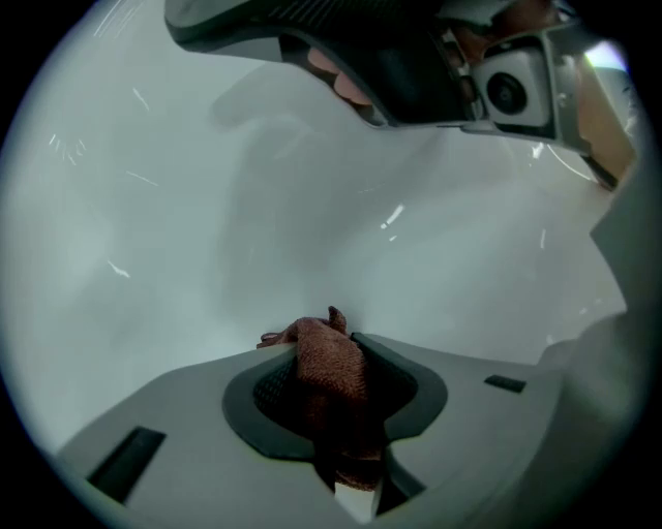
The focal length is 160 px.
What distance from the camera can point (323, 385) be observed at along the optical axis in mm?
67

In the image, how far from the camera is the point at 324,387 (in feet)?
0.220

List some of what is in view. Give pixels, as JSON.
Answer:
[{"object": "reddish-brown cloth", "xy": [328, 361]}]
